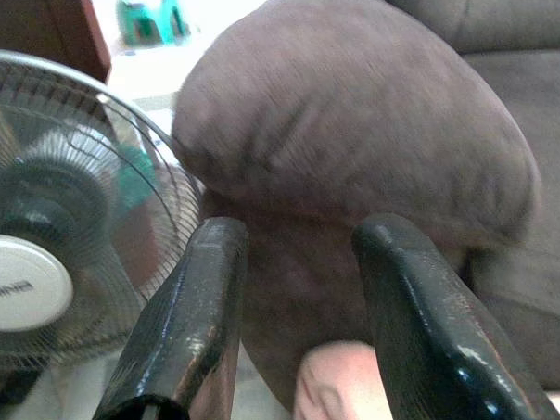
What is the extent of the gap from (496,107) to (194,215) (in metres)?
0.283

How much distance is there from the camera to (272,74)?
20.8 cm

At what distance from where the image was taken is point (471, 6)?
0.623 m

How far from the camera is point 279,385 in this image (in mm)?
449

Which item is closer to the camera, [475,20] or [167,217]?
[167,217]

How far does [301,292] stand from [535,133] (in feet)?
0.932

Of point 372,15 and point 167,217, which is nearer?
point 372,15

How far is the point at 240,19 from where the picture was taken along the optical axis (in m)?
0.268

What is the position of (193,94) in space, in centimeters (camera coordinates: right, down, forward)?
(-5.2, -6.9, 22.1)

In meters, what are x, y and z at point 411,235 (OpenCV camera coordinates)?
(0.029, 0.006, 0.083)

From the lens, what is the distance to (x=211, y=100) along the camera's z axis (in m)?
0.213

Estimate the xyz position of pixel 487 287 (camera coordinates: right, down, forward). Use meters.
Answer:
(0.167, 0.063, 0.302)

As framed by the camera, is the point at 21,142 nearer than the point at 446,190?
No

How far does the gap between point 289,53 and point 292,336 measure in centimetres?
27.5

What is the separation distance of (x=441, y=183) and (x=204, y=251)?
18.2 cm

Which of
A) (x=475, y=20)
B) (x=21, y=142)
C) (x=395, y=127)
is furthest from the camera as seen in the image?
(x=475, y=20)

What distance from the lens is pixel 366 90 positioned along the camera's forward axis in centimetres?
20.7

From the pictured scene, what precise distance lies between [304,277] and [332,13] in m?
0.202

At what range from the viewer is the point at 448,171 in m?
0.215

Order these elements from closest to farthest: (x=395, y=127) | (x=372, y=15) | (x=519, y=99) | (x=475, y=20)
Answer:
(x=395, y=127) → (x=372, y=15) → (x=519, y=99) → (x=475, y=20)

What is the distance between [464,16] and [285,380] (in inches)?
25.07

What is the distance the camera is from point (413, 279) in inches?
2.68

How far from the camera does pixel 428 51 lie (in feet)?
0.781
